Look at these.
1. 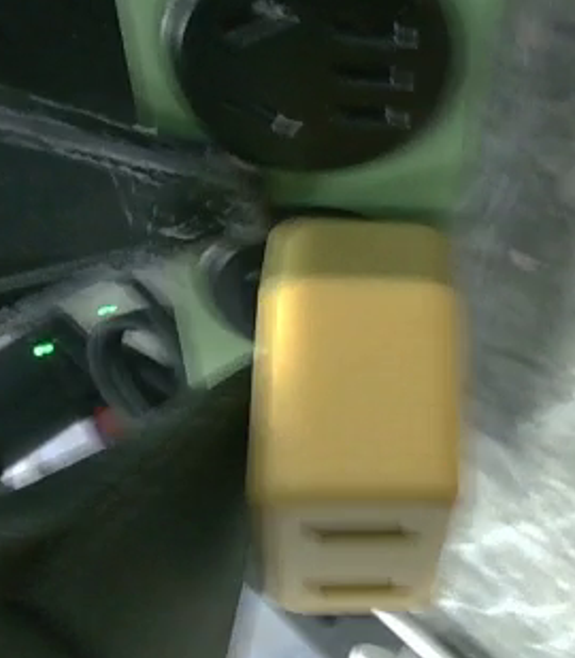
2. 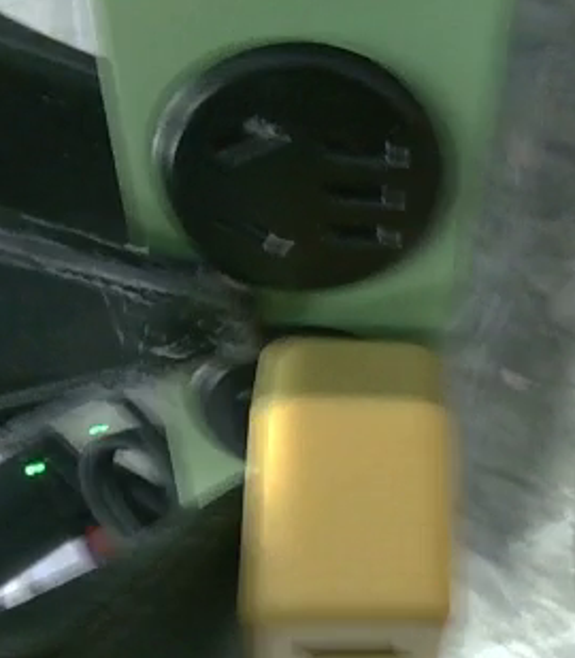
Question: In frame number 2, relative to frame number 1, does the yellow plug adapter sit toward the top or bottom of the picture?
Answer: bottom

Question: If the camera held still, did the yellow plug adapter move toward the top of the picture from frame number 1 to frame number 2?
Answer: no

